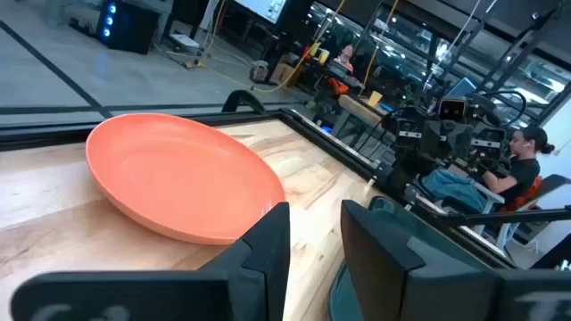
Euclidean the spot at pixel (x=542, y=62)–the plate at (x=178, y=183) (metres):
5.36
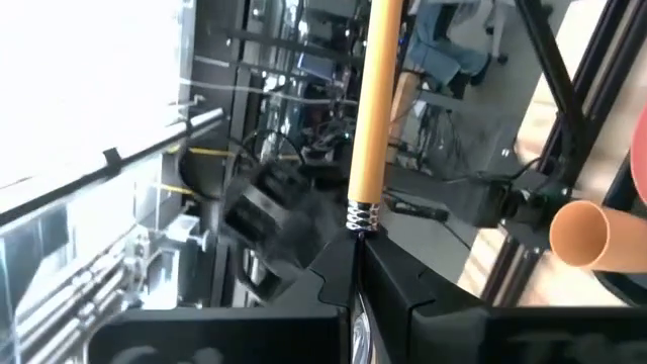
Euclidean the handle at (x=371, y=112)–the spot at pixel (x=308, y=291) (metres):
0.06
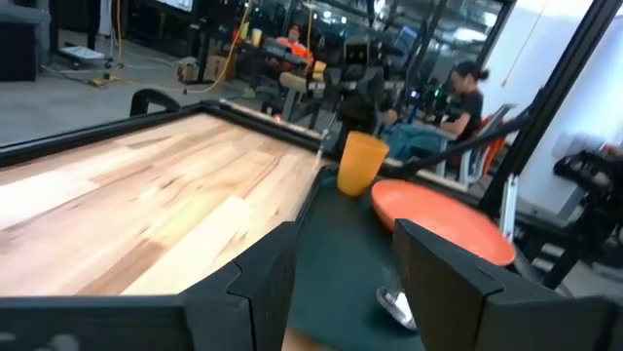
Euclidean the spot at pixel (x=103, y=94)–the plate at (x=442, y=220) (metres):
3.42
